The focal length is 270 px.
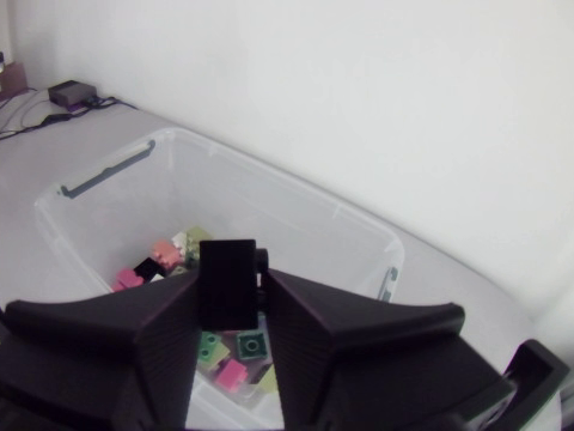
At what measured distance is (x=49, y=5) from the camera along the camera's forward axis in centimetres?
57.7

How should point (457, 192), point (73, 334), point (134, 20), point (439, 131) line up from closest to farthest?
point (73, 334), point (439, 131), point (457, 192), point (134, 20)

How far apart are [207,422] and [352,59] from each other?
1.799 ft

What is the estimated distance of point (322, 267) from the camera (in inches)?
10.82

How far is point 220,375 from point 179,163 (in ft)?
0.786

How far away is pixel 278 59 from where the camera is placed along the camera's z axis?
1.491 ft

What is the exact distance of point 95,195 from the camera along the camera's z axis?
22.5 cm

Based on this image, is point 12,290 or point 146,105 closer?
point 12,290

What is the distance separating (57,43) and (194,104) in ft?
3.015

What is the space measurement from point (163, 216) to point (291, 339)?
12.01 inches

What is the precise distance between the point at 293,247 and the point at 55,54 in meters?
1.402

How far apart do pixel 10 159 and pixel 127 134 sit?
353 millimetres

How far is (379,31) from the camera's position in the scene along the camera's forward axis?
0.350m

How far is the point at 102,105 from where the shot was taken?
26.16 inches

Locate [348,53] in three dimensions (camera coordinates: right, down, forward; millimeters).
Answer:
(115, -269, 395)

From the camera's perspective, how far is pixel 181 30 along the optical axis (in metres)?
0.489

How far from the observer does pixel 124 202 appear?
0.267 metres

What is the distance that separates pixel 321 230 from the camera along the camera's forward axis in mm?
254

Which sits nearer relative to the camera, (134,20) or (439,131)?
(439,131)

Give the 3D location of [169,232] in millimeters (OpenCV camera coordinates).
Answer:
(-163, 26, 354)

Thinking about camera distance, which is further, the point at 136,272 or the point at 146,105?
the point at 146,105

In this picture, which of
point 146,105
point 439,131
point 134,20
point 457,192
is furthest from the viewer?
point 146,105

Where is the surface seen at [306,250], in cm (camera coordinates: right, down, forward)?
(2.0, 3.6, 27.4)
